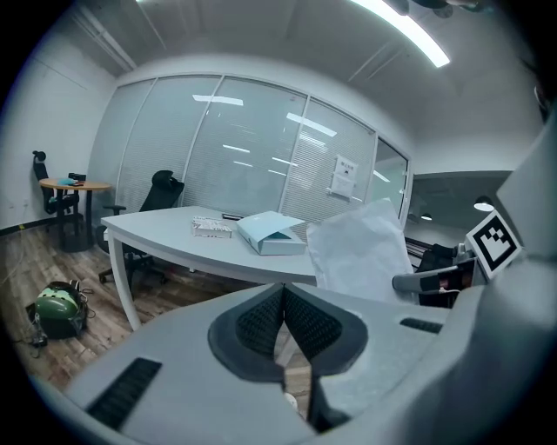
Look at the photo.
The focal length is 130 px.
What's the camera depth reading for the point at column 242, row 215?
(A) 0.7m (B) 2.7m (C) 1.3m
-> (C) 1.3m
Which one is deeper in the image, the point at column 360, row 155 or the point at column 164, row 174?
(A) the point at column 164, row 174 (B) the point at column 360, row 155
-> (B) the point at column 360, row 155
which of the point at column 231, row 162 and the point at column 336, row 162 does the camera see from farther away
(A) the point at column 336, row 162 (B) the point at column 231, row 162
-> (A) the point at column 336, row 162
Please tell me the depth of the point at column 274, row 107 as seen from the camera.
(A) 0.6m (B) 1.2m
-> (B) 1.2m
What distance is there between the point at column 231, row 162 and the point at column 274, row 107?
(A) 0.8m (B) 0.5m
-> (A) 0.8m
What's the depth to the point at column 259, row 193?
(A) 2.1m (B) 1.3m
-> (B) 1.3m
